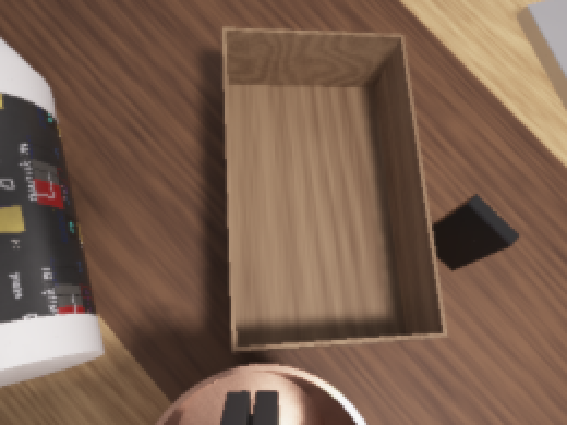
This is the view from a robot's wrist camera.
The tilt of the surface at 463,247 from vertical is 0 deg.
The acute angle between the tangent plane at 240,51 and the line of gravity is 0 deg.
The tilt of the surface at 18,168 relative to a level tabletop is 44 deg.
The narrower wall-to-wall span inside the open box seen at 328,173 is 8.7 cm.
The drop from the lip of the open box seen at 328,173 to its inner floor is 4.5 cm.
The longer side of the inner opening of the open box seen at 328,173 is 14.7 cm.
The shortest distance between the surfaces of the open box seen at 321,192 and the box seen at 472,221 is 1.2 cm.
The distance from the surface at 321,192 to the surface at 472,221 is 8.2 cm.
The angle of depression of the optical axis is 71 deg.
